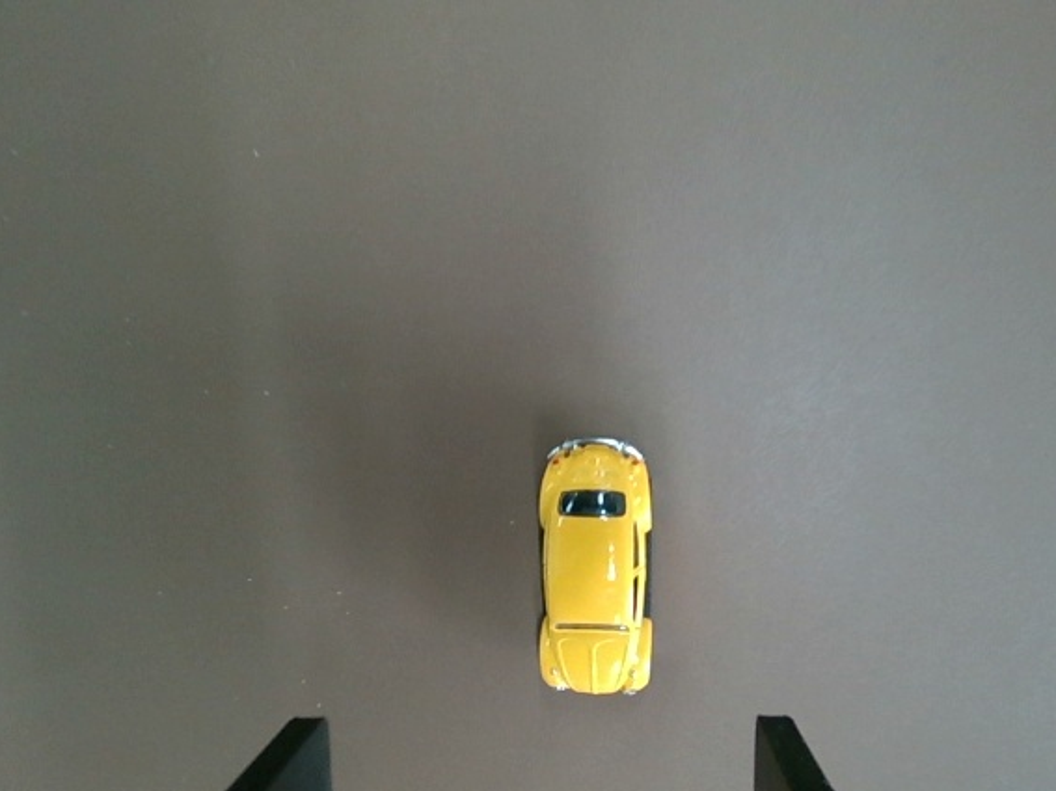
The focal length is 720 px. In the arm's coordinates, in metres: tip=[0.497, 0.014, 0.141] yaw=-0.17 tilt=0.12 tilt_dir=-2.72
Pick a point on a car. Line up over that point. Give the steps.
Car: at (595, 570)
Where the gripper would land: (593, 572)
Gap right in the picture ≈ 0.001 m
Gap up in the picture ≈ 0.000 m
Picture right, in the arm's axes = (cos(yaw), sin(yaw)) = (cos(-0.17), sin(-0.17)) = (0.986, -0.169)
Picture up, in the arm's axes = (-sin(yaw), cos(yaw)) = (0.169, 0.986)
Move = gap right × picture right + gap up × picture up = 0.001 × (0.986, -0.169) + 0.000 × (0.169, 0.986) = (0.001, 0.000) m
Target = tip + move = (0.497, 0.014) + (0.001, 0.000) = (0.498, 0.014) m
Distance to move = √(0.001² + 0.000²) = 0.001 m
Lined up already (within 0.02 m)? 0.001 < 0.02, so yes
